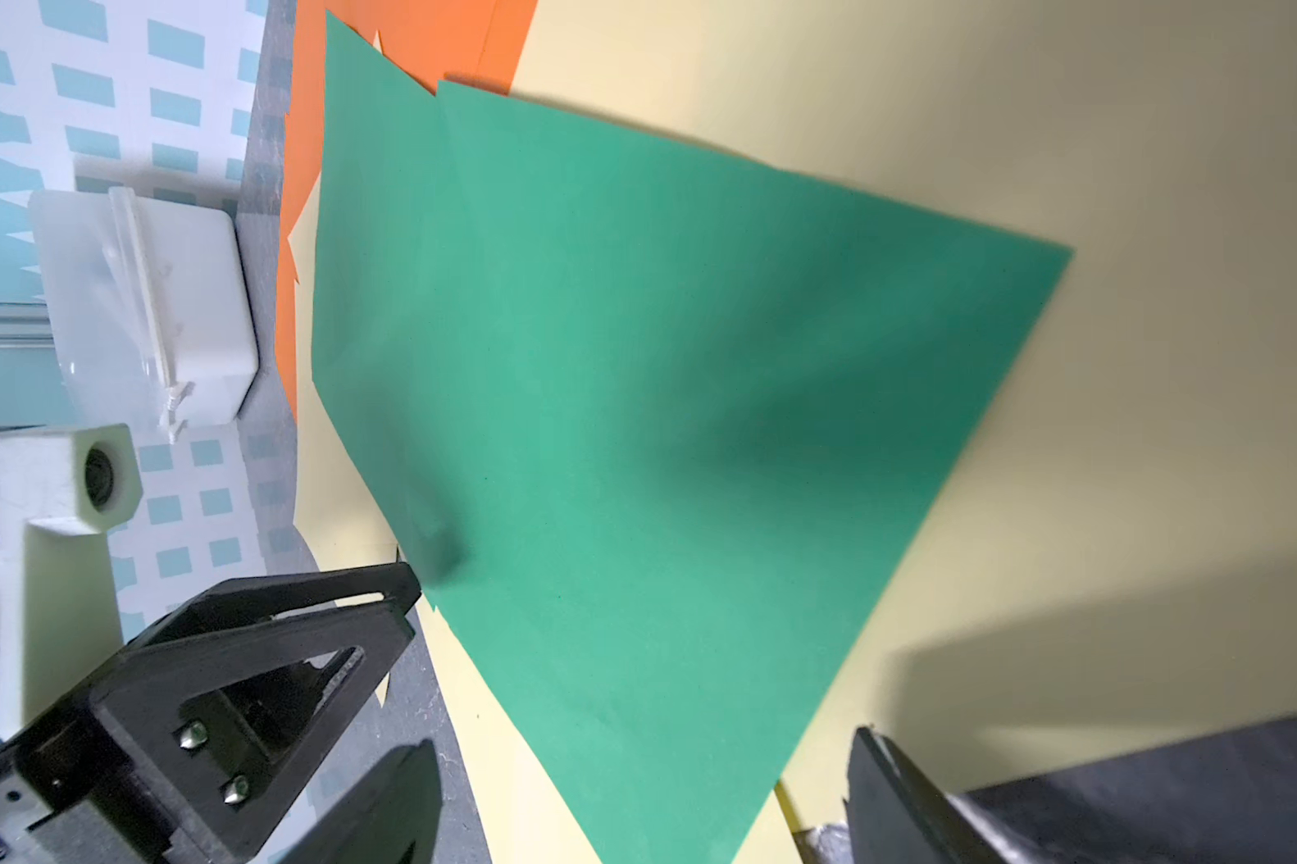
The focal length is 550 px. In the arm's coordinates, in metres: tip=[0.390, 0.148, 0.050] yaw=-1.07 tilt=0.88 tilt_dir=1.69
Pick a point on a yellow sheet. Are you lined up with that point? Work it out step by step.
Yellow sheet: pixel (1167, 568)
Going straight down, the gripper lands at: (768, 704)
Gap right in the picture ≈ 0.058 m
Gap up in the picture ≈ 0.043 m
Picture right, in the arm's axes = (cos(yaw), sin(yaw)) = (cos(-1.07), sin(-1.07)) = (0.480, -0.877)
Picture up, in the arm's axes = (-sin(yaw), cos(yaw)) = (0.877, 0.480)
Move = gap right × picture right + gap up × picture up = 0.058 × (0.480, -0.877) + 0.043 × (0.877, 0.480) = (0.066, -0.030) m
Target = tip + move = (0.390, 0.148) + (0.066, -0.030) = (0.456, 0.118) m
Distance to move = √(0.066² + (-0.030)²) = 0.072 m
Lined up (within 0.02 m)? 0.072 ≥ 0.02, so no
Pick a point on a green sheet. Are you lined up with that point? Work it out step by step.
Green sheet: pixel (658, 360)
Going straight down, the gripper lands at: (768, 704)
Gap right in the picture ≈ -0.032 m
Gap up in the picture ≈ 0.069 m
Picture right, in the arm's axes = (cos(yaw), sin(yaw)) = (cos(-1.07), sin(-1.07)) = (0.480, -0.877)
Picture up, in the arm's axes = (-sin(yaw), cos(yaw)) = (0.877, 0.480)
Move = gap right × picture right + gap up × picture up = -0.032 × (0.480, -0.877) + 0.069 × (0.877, 0.480) = (0.045, 0.061) m
Target = tip + move = (0.390, 0.148) + (0.045, 0.061) = (0.435, 0.209) m
Distance to move = √(0.045² + 0.061²) = 0.076 m
Lined up (within 0.02 m)? 0.076 ≥ 0.02, so no
